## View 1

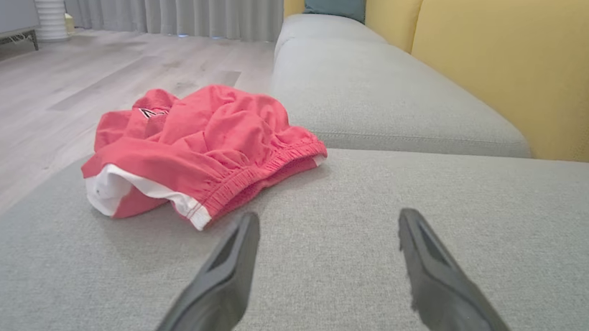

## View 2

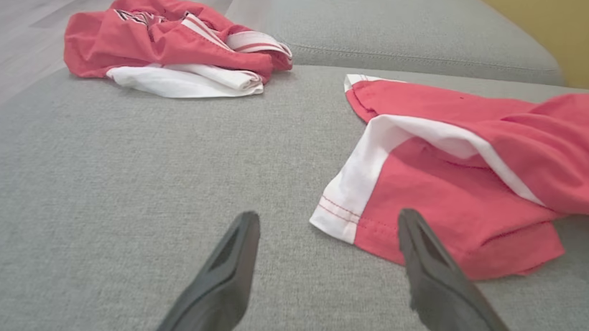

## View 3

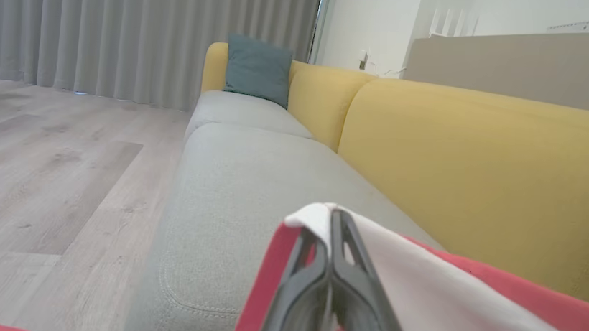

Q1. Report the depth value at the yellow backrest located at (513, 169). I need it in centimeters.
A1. 63.0

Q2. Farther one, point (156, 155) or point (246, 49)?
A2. point (246, 49)

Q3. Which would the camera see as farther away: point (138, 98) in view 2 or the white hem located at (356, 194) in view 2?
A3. point (138, 98) in view 2

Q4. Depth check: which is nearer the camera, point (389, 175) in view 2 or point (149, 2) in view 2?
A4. point (389, 175) in view 2

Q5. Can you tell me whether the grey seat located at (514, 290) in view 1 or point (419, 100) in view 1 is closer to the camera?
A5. grey seat located at (514, 290) in view 1

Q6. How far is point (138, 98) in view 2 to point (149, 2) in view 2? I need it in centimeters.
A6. 17.3

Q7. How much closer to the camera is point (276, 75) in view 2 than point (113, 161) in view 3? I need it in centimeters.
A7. 140.6

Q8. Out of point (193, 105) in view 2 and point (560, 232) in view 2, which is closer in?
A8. point (560, 232) in view 2

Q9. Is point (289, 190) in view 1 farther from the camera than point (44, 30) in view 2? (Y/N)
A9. N

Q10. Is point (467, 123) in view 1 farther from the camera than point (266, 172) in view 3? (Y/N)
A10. N

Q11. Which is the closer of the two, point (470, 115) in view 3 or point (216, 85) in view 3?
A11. point (470, 115) in view 3

